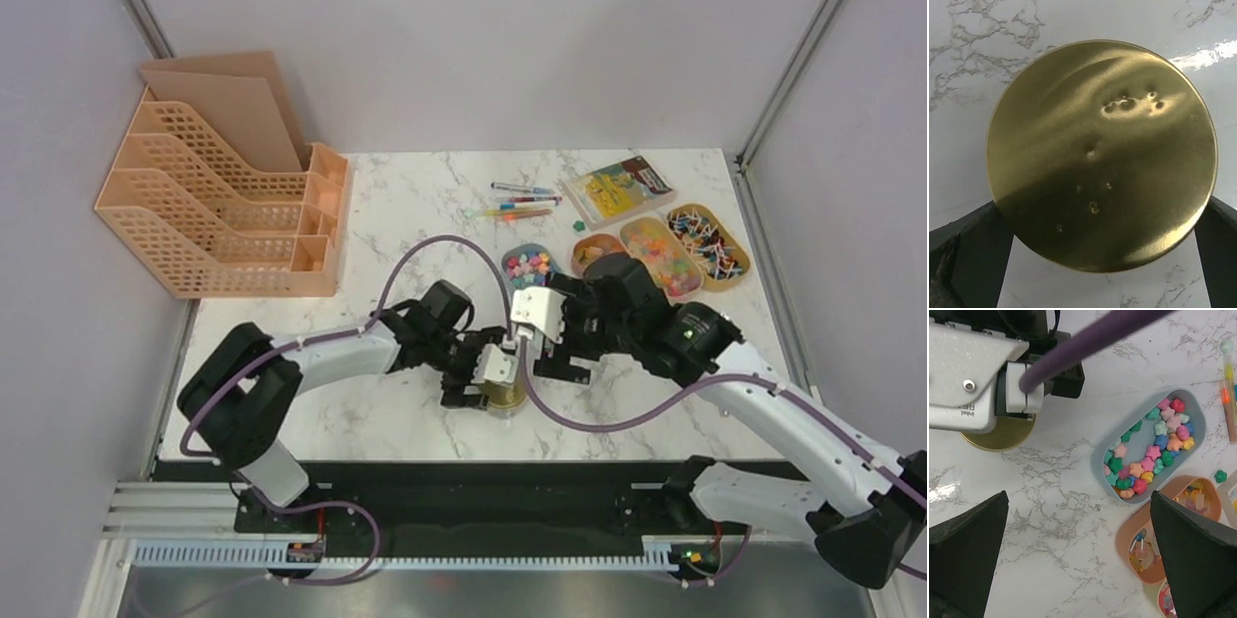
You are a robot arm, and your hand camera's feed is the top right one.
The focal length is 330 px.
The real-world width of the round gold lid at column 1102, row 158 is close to 7.8 cm.
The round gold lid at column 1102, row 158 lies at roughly 11.0 cm from the camera.
